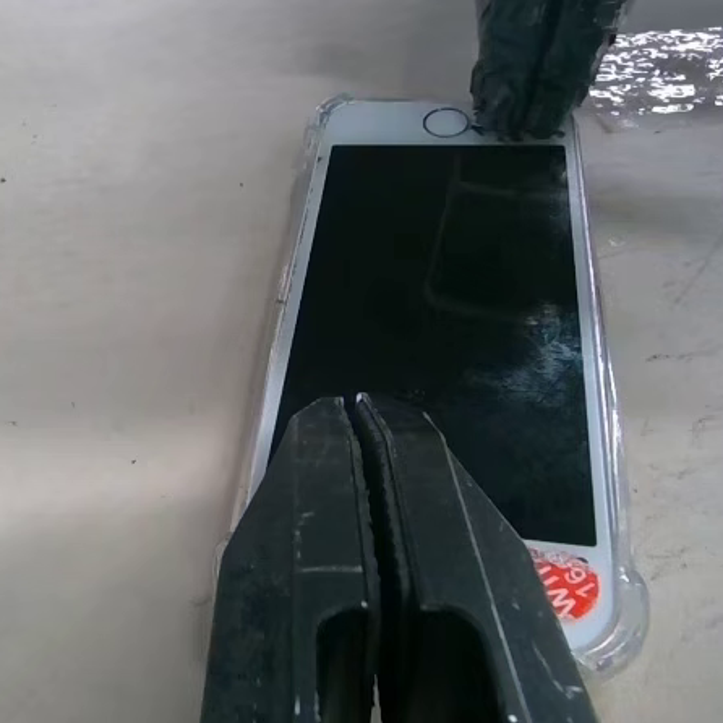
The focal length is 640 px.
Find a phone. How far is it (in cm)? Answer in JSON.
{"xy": [440, 276], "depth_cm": 12.7}
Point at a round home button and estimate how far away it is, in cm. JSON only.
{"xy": [446, 122], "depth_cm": 14.8}
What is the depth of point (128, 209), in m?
0.151
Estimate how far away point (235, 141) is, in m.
0.162
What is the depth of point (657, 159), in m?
0.147
